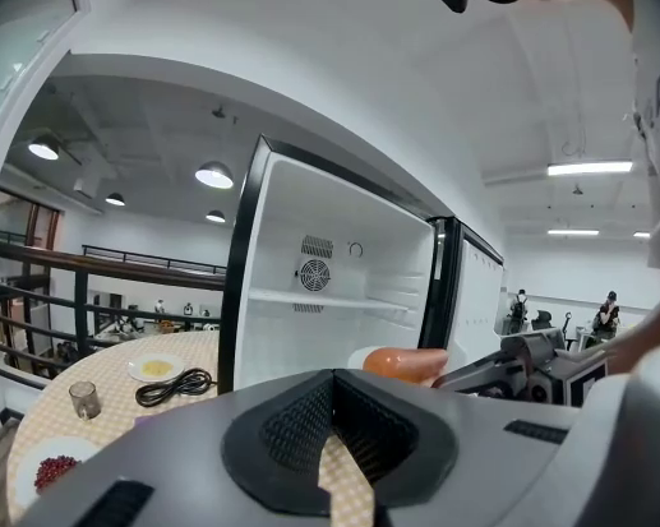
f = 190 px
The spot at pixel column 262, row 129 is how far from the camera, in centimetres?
222.9 cm.
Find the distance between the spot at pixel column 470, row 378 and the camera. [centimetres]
16.0 cm.
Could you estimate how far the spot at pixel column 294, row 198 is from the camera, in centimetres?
30.7 cm.
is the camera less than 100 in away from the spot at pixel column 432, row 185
Yes.
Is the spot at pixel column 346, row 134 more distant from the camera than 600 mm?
Yes.
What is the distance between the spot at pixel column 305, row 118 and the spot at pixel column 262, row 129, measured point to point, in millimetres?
1623 mm.
